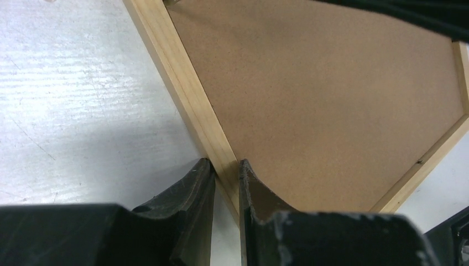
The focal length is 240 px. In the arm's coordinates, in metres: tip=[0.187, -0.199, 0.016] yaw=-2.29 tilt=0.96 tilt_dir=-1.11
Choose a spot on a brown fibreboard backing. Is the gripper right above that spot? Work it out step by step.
Brown fibreboard backing: pixel (329, 80)
Where the gripper would land: (223, 162)
Offset right in the image ≈ 0.095 m
Offset up in the image ≈ 0.061 m
Image right, in the arm's axes = (cos(yaw), sin(yaw)) = (cos(-2.29), sin(-2.29)) = (-0.659, -0.752)
Image up, in the arm's axes = (-sin(yaw), cos(yaw)) = (0.752, -0.659)
Move = offset right * image right + offset up * image up = 0.095 * (-0.659, -0.752) + 0.061 * (0.752, -0.659) = (-0.017, -0.112) m
Goal = tip + move = (0.187, -0.199) + (-0.017, -0.112) = (0.170, -0.311) m
Distance to move = sqrt((-0.017)^2 + (-0.112)^2) = 0.113 m
Lined up (within 0.02 m)? 0.113 >= 0.02, so no
